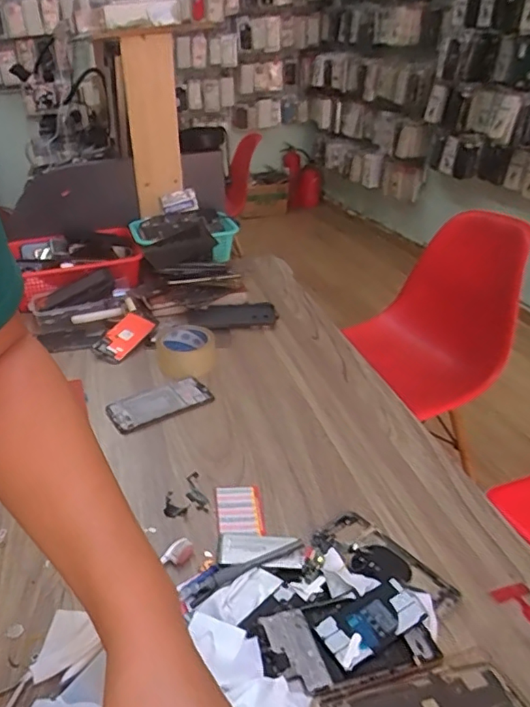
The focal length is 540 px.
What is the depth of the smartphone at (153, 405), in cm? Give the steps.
Edges: (110, 421), (205, 385)
Actual size across the line of sight ≈ 15.6 cm
Apparent size = √((205 - 110)² + (421 - 385)²) = 102 px
Depth = focal length · actual size / apparent size = 540 · 15.6 / 102 = 82.6 cm
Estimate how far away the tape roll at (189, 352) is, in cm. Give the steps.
Edges: (156, 352), (216, 352)
Actual size across the line of sight ≈ 10.2 cm
Apparent size = 216 - 156 = 60 px
Depth = focal length · actual size / apparent size = 540 · 10.2 / 60 = 91.8 cm
